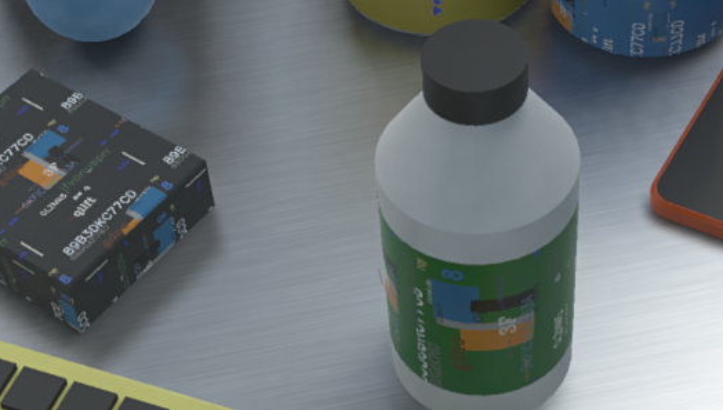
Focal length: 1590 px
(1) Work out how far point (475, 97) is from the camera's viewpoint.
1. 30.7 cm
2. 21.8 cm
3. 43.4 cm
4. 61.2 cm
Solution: 3
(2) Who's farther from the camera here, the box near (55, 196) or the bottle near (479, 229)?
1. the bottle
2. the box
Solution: 2
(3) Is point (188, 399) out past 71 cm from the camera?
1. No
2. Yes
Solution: 1
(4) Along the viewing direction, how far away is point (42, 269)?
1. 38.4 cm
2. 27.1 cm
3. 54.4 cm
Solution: 3
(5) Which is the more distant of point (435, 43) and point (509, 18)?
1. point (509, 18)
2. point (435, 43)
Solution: 1
